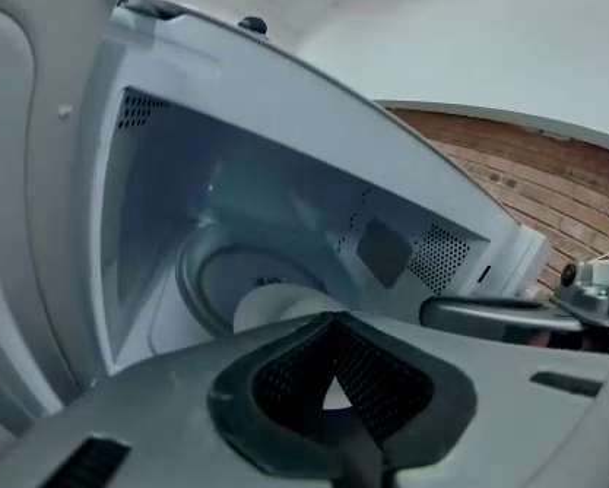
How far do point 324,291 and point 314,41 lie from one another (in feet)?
11.42

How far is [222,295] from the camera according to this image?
0.782 ft

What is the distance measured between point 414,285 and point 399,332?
187 mm

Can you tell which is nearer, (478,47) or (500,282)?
(500,282)

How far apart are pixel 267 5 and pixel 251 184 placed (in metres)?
4.51

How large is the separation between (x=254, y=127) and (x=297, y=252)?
12.41 inches

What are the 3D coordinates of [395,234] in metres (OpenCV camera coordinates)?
(0.127, -0.011, 0.295)

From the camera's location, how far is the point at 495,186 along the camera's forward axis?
0.65 metres

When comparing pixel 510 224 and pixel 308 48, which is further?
pixel 308 48

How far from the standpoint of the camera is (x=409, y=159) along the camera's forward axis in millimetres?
100

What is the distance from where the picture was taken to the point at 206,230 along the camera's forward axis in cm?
32.4

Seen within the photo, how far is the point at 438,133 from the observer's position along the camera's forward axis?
87.9 cm

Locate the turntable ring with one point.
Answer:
(197,271)

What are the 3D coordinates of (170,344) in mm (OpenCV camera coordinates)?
(-110, 84, 167)

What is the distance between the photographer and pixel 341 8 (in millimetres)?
1834

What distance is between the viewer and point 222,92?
0.07 m

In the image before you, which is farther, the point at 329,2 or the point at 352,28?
the point at 329,2

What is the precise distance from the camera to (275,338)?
0.09 m
